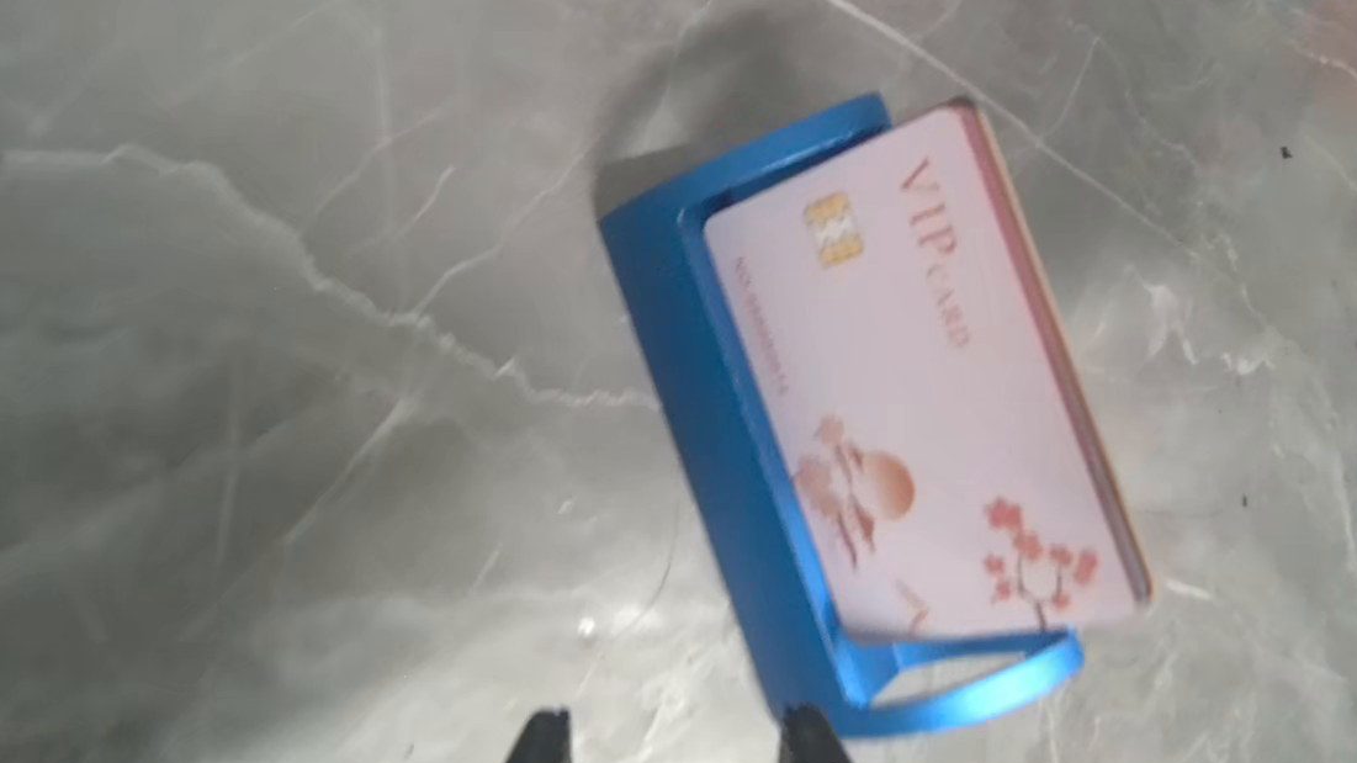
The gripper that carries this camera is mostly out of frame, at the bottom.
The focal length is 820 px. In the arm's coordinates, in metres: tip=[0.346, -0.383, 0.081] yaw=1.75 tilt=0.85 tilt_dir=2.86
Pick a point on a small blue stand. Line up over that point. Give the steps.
Small blue stand: at (823, 668)
Going straight down, the gripper lands at: (515, 675)
Error right in the picture ~ 0.055 m
Error up in the picture ~ -0.001 m
Picture right, in the arm's axes = (cos(yaw), sin(yaw)) = (cos(1.75), sin(1.75)) = (-0.178, 0.984)
Picture up, in the arm's axes = (-sin(yaw), cos(yaw)) = (-0.984, -0.178)
Move = error right * picture right + error up * picture up = 0.055 * (-0.178, 0.984) + (-0.001) * (-0.984, -0.178) = (-0.009, 0.054) m
Goal = tip + move = (0.346, -0.383) + (-0.009, 0.054) = (0.337, -0.329) m
Length of the move = sqrt((-0.009)**2 + 0.054**2) = 0.055 m
Lined up to begin with (within 0.02 m)? 0.055 >= 0.02, so no
